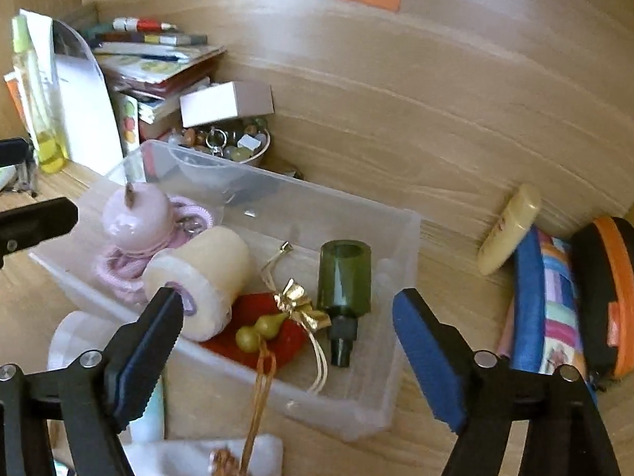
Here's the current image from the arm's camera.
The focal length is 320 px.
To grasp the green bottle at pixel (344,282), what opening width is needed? 1.5 inches.
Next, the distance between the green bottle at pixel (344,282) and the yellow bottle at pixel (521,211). 7.0 inches.
